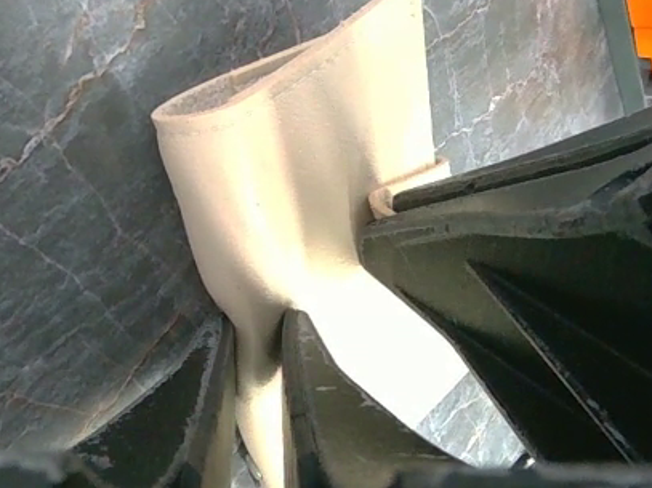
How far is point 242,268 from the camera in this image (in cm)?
13.3

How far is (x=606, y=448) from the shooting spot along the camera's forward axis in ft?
0.38

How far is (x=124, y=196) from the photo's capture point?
0.13 metres

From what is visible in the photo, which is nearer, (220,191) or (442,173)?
(220,191)

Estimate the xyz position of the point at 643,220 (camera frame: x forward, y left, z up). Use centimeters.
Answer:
(7.7, -3.4, 0.3)

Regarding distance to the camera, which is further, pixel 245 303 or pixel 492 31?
pixel 492 31

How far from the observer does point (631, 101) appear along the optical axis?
309 millimetres

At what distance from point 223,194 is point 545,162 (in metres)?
0.05

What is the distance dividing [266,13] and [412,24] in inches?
1.20

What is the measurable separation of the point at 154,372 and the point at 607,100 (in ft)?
0.78

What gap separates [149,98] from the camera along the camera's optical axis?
0.413 feet

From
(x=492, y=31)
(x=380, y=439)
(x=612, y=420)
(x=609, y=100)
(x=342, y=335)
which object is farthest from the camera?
(x=609, y=100)

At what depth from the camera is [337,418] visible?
0.09 m

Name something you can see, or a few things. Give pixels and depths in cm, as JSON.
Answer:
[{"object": "card holder", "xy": [295, 168], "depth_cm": 13.4}]

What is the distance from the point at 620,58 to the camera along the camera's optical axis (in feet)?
0.95

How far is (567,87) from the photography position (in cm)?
26.5

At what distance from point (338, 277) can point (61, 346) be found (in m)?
0.06

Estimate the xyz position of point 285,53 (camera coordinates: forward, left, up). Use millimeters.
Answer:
(147, 9, 41)
